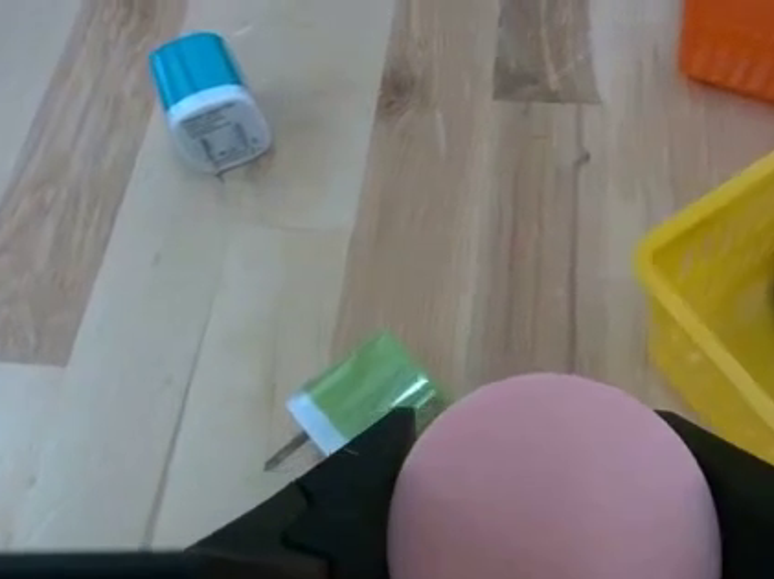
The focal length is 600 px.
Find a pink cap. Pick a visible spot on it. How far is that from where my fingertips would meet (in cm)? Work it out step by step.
Where the fingertips would meet: at (536, 437), depth ≈ 10.9 cm
Pink cap: at (556, 548), depth ≈ 7.3 cm
Ahead = object depth − fingertip depth = 7.3 − 10.9 = -3.6 cm
Right of the fingertips ≈ -0.1 cm
Down from the fingertips ≈ 0.7 cm
Distance = √(ahead² + right² + down²) = √((-3.6)² + (-0.1)² + 0.7²) = 3.7 cm
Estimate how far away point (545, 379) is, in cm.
8.5
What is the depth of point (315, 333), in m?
0.195
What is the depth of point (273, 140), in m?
0.223
